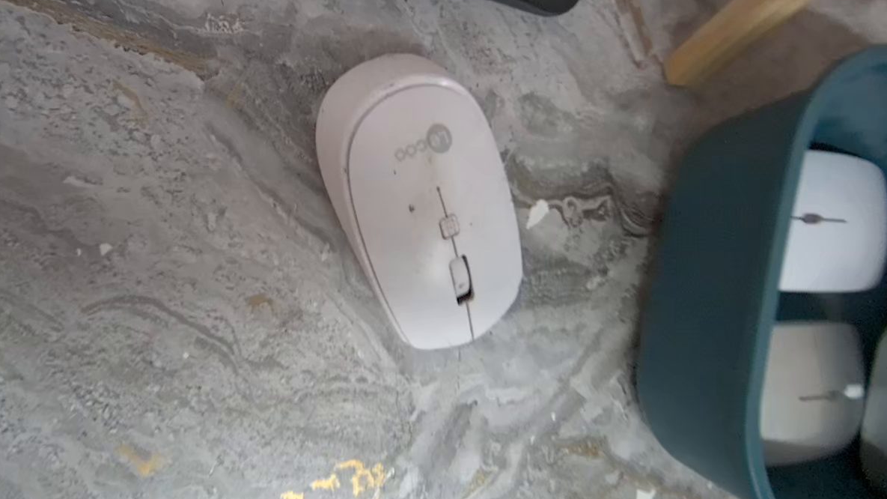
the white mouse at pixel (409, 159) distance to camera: 16 centimetres
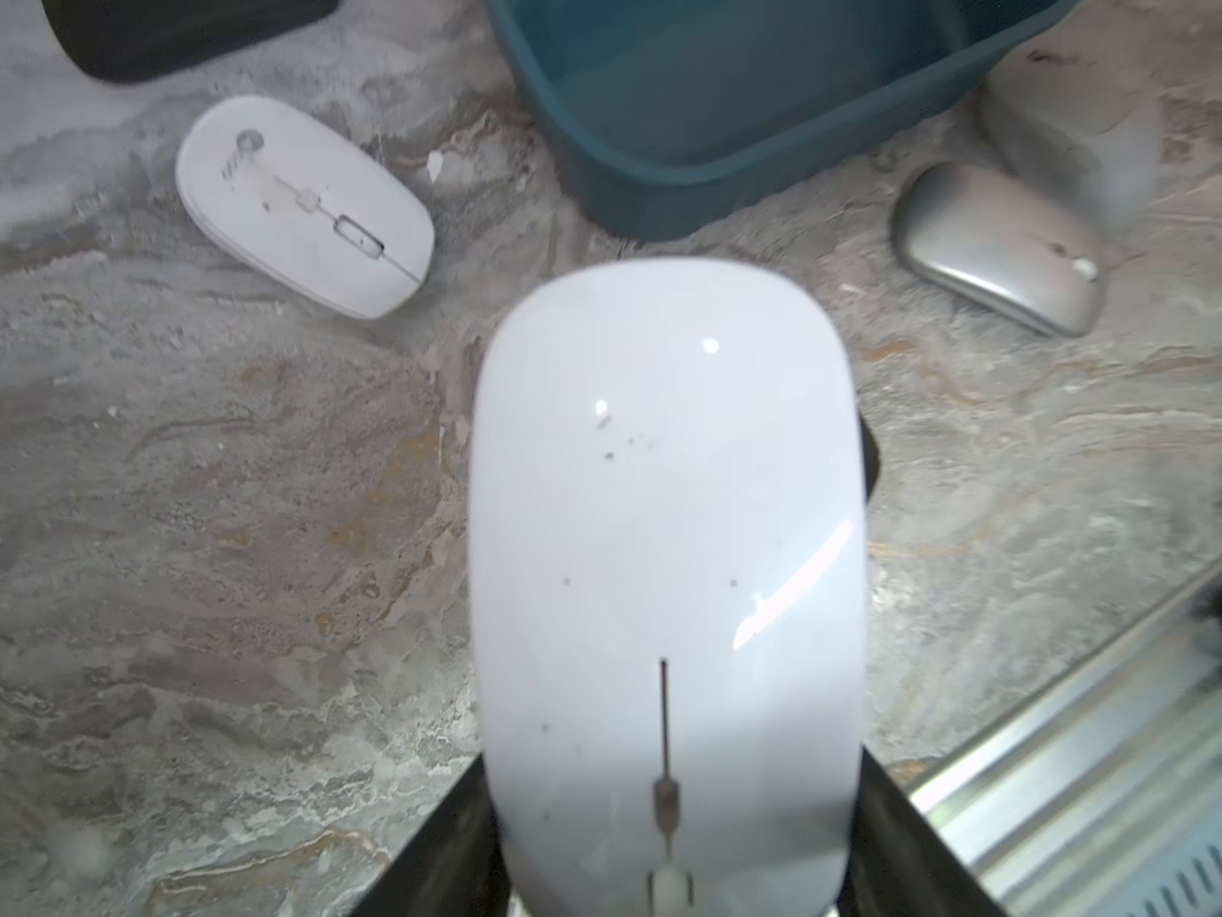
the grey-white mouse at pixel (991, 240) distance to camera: 25 centimetres
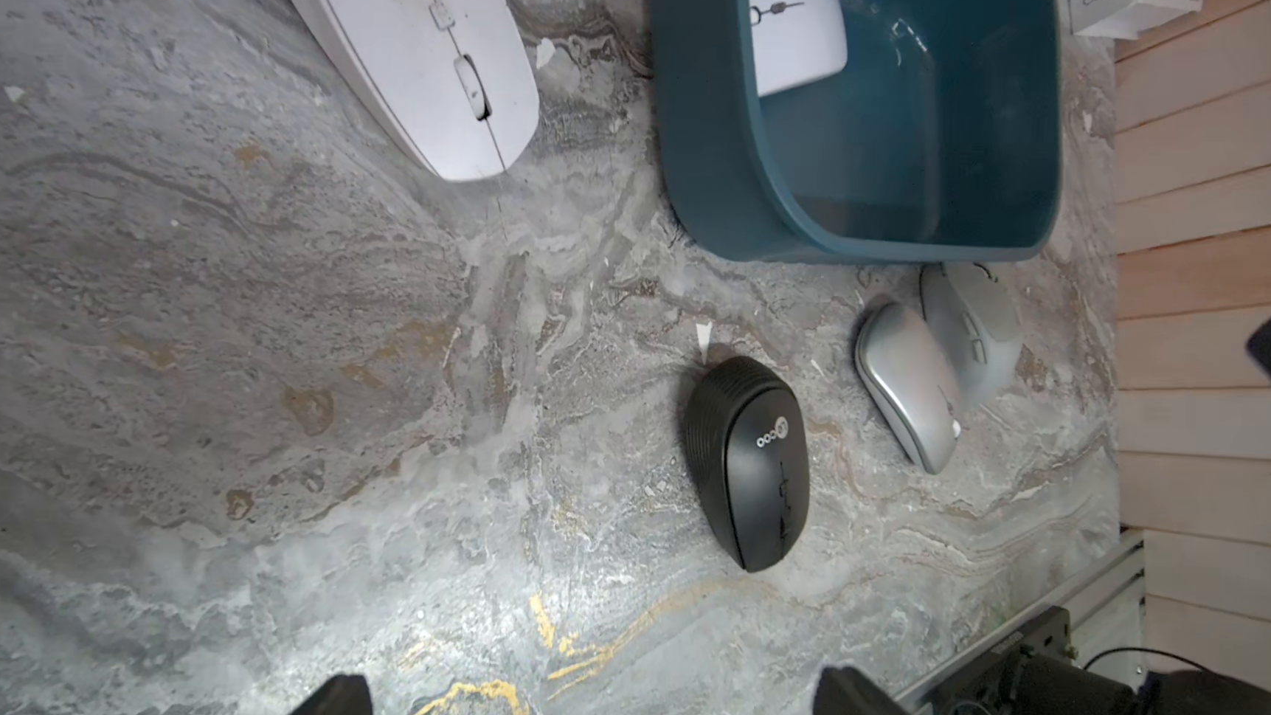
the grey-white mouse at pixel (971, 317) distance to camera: 30 centimetres
